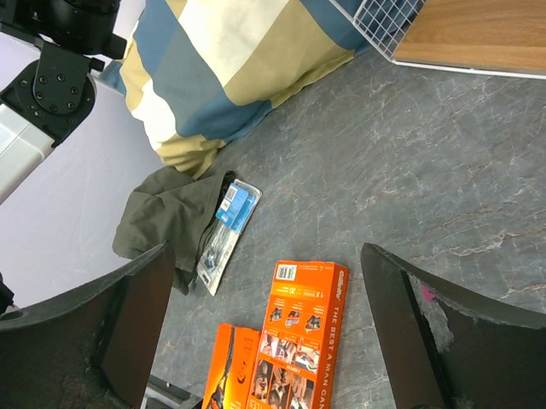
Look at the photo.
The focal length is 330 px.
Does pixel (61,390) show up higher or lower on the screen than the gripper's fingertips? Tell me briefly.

Pixel (61,390) is lower in the photo.

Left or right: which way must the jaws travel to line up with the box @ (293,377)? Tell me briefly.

Right, as far as I can tell.

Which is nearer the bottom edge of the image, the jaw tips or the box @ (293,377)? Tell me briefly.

The box @ (293,377) is nearer the bottom of the image than the jaw tips.

